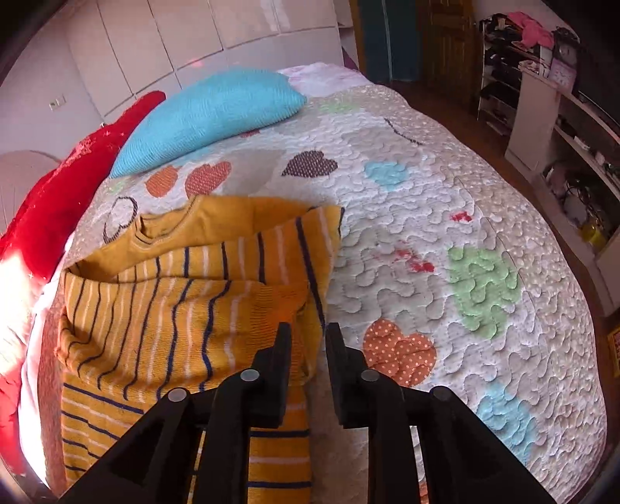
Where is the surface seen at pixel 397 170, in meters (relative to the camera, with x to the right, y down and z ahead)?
(0.112, -0.119, 0.262)

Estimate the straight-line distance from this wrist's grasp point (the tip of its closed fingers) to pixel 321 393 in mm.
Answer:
62

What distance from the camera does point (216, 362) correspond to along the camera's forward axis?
15.4 cm

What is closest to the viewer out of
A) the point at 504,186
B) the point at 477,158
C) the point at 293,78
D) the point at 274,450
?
the point at 274,450

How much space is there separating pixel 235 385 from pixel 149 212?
0.390 metres

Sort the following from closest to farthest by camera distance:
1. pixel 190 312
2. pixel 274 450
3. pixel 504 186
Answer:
pixel 274 450, pixel 190 312, pixel 504 186

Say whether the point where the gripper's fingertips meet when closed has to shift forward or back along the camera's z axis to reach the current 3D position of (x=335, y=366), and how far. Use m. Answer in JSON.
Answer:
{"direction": "back", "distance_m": 0.045}

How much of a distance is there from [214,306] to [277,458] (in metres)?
0.126

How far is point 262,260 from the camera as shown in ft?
0.691

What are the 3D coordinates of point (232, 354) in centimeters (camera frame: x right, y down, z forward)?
(-5.3, 6.3, 15.6)

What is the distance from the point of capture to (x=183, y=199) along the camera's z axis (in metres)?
0.332

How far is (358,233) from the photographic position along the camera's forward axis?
226 millimetres

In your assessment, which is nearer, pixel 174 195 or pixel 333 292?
pixel 333 292

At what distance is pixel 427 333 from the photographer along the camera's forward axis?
162 millimetres

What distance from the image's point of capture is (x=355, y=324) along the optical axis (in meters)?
0.180

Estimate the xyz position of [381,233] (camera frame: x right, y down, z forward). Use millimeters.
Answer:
(73, -32, 220)

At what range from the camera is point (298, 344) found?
0.157 meters

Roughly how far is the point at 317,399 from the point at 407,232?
0.169m

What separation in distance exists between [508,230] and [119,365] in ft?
1.385

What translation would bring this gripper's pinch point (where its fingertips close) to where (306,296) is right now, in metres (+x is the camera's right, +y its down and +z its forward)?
(-0.001, -0.015, 0.045)

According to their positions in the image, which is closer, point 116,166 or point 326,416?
point 326,416

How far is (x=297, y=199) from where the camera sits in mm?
271

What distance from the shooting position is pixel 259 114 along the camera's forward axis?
0.357 metres

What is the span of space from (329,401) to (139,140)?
0.534 metres

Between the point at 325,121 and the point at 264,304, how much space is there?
0.358 m

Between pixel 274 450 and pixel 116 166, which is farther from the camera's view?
pixel 116 166

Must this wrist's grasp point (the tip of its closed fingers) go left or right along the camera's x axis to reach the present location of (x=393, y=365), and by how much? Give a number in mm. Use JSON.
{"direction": "right", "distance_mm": 63}
